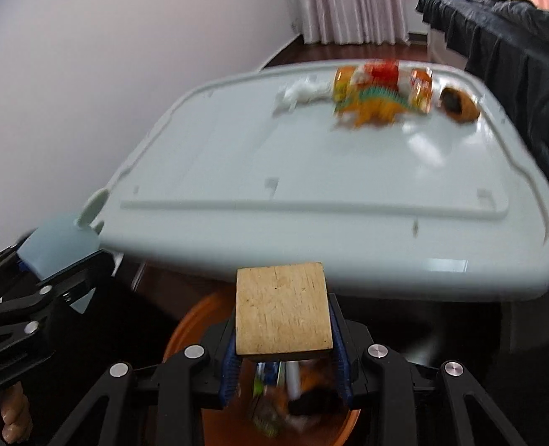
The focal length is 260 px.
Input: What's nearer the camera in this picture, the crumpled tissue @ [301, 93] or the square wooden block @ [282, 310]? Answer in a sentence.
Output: Of the crumpled tissue @ [301, 93] and the square wooden block @ [282, 310], the shallower in depth is the square wooden block.
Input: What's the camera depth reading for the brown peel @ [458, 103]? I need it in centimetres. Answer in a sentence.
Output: From where the picture was taken, the brown peel @ [458, 103] is about 24.8 centimeters away.
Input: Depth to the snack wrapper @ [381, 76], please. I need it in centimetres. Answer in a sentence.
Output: The depth of the snack wrapper @ [381, 76] is 28.1 centimeters.
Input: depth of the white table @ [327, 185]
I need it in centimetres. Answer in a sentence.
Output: The white table @ [327, 185] sits 25.4 centimeters from the camera.
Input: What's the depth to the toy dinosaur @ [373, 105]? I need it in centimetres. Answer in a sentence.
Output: The picture puts the toy dinosaur @ [373, 105] at a depth of 28.0 centimeters.
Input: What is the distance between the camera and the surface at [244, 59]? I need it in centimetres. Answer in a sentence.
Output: The surface at [244, 59] has a depth from the camera of 114.1 centimeters.
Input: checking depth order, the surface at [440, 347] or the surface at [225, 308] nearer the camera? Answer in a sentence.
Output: Of the surface at [440, 347] and the surface at [225, 308], nearest the camera position is the surface at [225, 308].
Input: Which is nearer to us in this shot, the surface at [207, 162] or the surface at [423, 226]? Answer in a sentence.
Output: From the camera's viewpoint, the closer of the surface at [207, 162] and the surface at [423, 226] is the surface at [423, 226].
